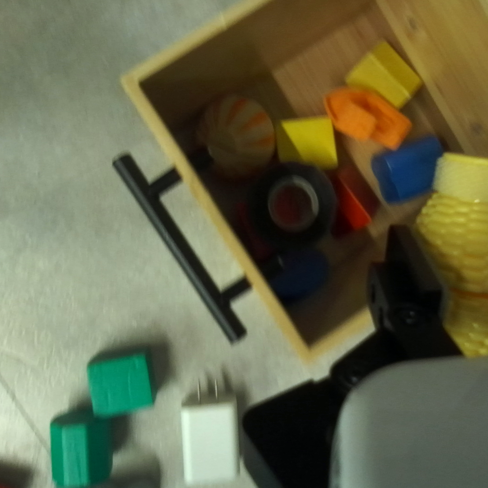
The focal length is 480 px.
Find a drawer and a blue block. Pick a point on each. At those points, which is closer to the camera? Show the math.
Drawer: at (206, 204), depth: about 22.3 cm
Blue block: at (408, 170), depth: about 32.9 cm
Comparison: 22.3 < 32.9
Answer: drawer
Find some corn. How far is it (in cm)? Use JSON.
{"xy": [477, 240], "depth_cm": 14.3}
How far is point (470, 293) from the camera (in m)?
0.14
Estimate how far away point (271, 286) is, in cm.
31.4
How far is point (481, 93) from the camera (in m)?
0.29
